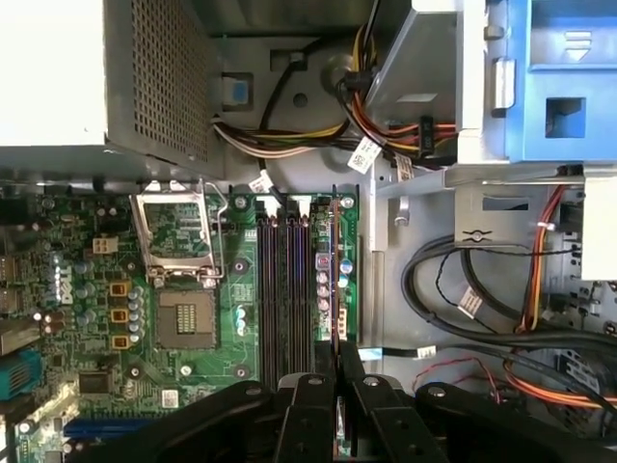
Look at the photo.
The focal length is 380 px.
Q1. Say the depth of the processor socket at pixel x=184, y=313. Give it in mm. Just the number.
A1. 261

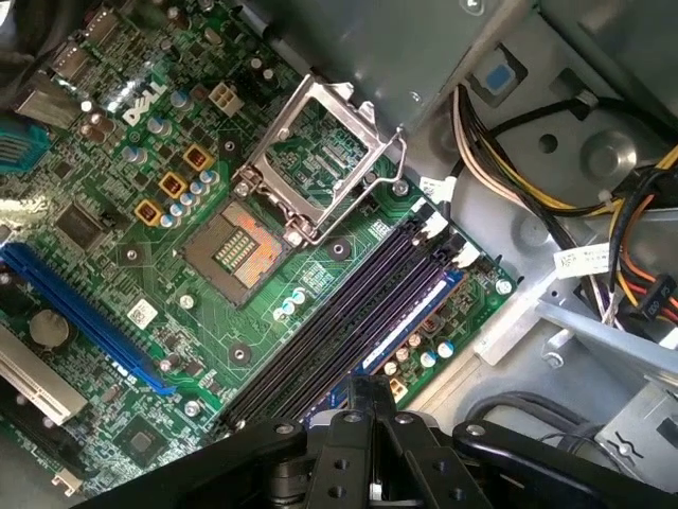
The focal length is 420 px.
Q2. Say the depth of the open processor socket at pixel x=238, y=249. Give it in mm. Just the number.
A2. 213

